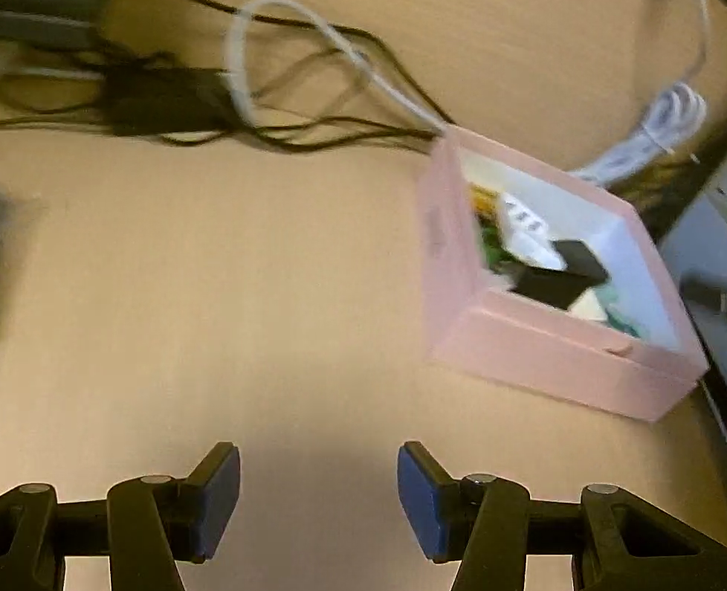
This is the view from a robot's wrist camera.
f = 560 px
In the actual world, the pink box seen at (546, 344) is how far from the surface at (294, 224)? 0.177 m.
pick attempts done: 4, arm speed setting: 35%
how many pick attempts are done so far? 4 pick attempts are done.
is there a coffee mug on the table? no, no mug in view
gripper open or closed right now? open
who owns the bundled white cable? can't tell from a photo
